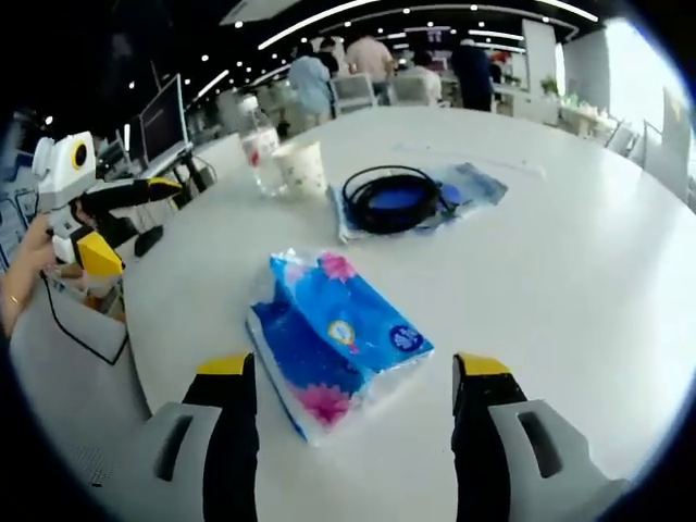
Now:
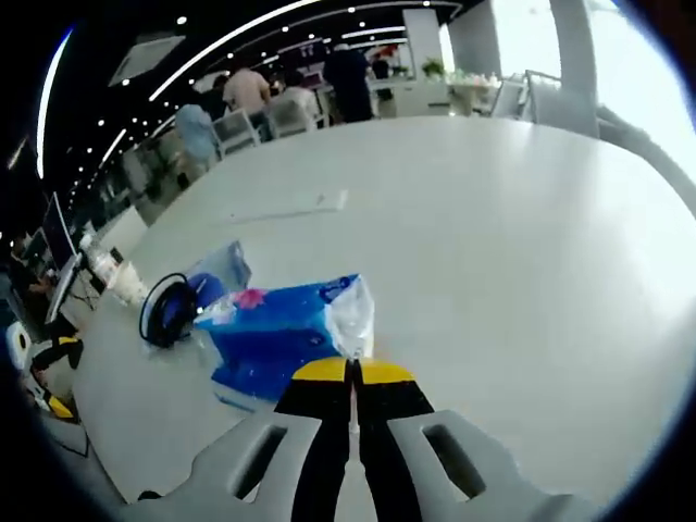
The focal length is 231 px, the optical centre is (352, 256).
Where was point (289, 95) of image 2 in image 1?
[416, 73]
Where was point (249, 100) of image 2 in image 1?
[372, 68]
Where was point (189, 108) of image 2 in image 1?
[308, 60]
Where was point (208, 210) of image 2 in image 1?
[382, 138]
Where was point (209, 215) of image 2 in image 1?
[387, 142]
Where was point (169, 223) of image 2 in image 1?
[317, 141]
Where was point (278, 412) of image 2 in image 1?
on the gripper
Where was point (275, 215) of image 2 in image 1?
[485, 160]
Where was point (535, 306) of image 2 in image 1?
out of view
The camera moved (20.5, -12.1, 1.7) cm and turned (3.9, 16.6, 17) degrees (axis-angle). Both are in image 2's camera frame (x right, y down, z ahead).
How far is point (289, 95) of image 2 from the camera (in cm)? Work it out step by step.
Same point in image 1: (416, 73)
Lens distortion: too large to triangulate
Depth ≈ 178.7 cm
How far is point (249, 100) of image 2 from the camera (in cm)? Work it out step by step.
Same point in image 1: (372, 68)
Lens distortion: too large to triangulate
Depth ≈ 206.6 cm
